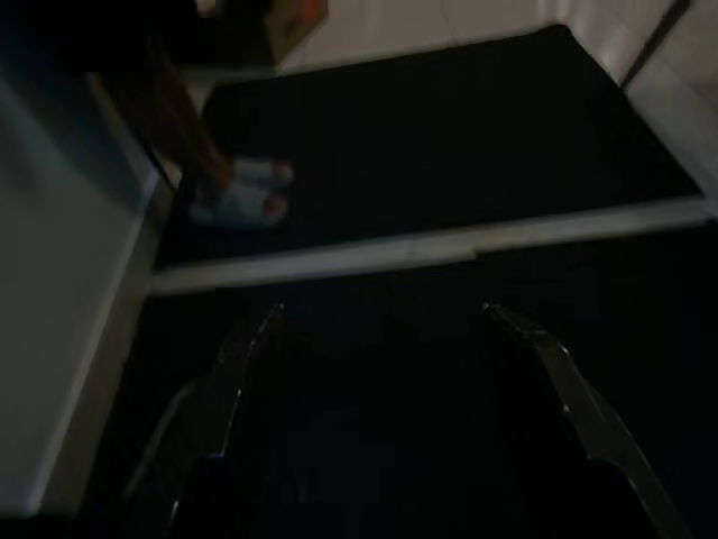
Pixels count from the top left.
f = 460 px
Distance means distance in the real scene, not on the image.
Distance of the spot at pixel x=144, y=212 relative to the spot at pixel x=26, y=157?
Answer:
33.5 cm
Between the spot at pixel x=256, y=173 and the spot at pixel x=43, y=416, how far is it?
Answer:
70.2 cm
Estimate how far from the lens the spot at pixel x=43, y=416 is.
Answer:
80.1 cm
